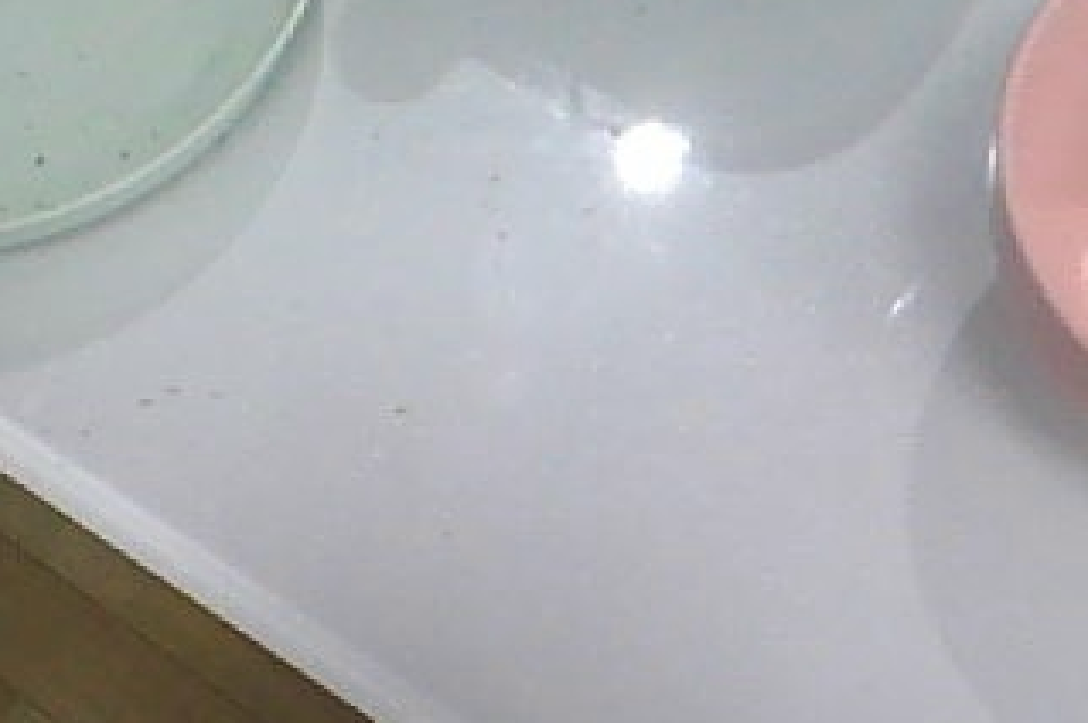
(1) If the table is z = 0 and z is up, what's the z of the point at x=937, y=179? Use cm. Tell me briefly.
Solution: It's 0.0 centimetres up.
